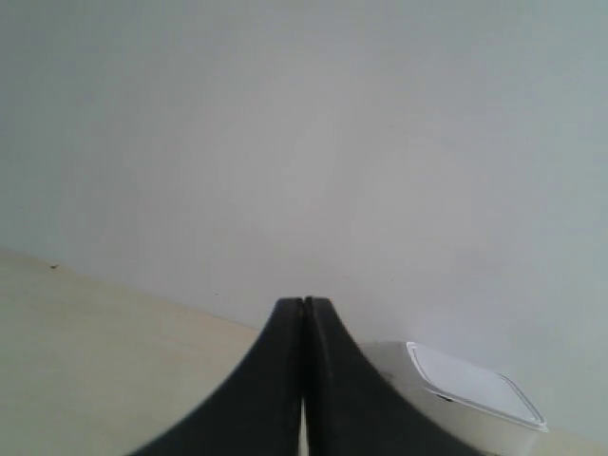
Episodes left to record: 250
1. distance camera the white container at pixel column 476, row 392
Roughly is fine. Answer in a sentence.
In camera coordinates, the white container at pixel column 476, row 392 has a depth of 25 in.
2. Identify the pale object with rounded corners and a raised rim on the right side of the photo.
It looks like a white container or tray with a rim around its top.
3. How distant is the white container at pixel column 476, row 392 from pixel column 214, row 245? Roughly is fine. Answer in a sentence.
Pixel column 214, row 245 and the white container at pixel column 476, row 392 are 16 in apart.
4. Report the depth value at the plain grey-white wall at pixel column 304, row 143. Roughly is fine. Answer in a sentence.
Judging by eye, the plain grey-white wall at pixel column 304, row 143 is 25 in from the camera.
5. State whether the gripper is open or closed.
The gripper appears to be closed, with its dark fingers together.
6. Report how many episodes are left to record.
There are 250 episodes left to record.
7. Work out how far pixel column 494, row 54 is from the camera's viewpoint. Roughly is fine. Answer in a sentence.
From the lens, pixel column 494, row 54 is about 24 in away.
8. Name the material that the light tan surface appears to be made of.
Pale wood, seemingly
